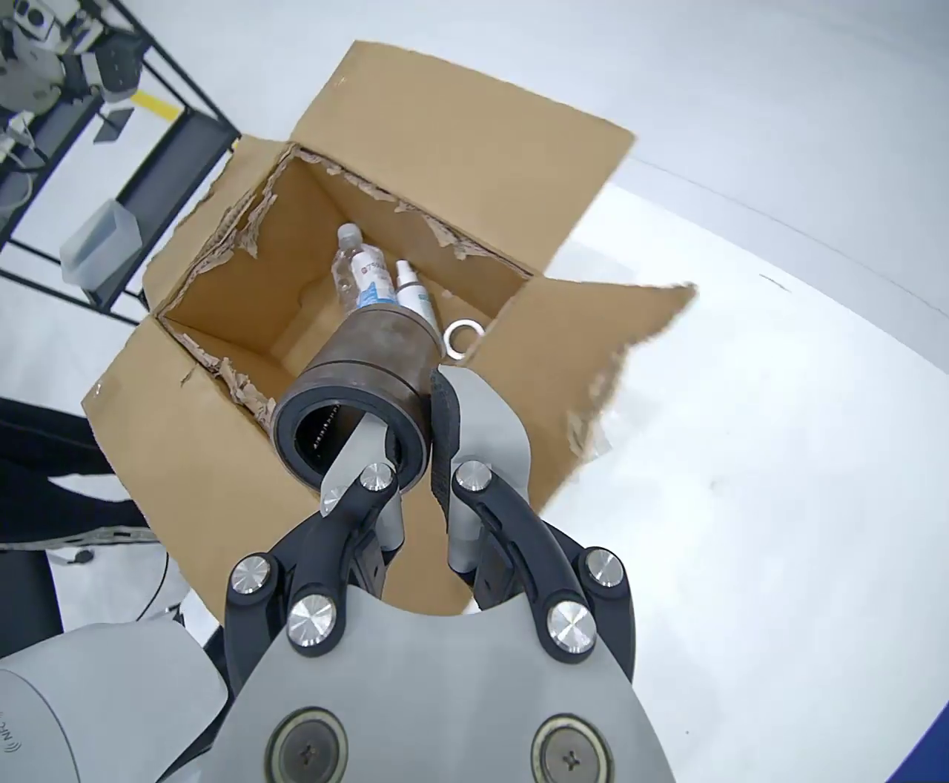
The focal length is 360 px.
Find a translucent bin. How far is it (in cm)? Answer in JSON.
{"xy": [101, 241], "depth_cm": 109.7}
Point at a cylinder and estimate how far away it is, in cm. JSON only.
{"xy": [362, 371], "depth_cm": 10.6}
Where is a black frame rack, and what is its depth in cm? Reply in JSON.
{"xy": [161, 159], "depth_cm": 120.7}
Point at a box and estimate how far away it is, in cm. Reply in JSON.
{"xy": [459, 147], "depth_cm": 28.6}
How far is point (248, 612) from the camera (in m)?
0.063
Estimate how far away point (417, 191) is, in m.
0.298
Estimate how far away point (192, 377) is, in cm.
31.7
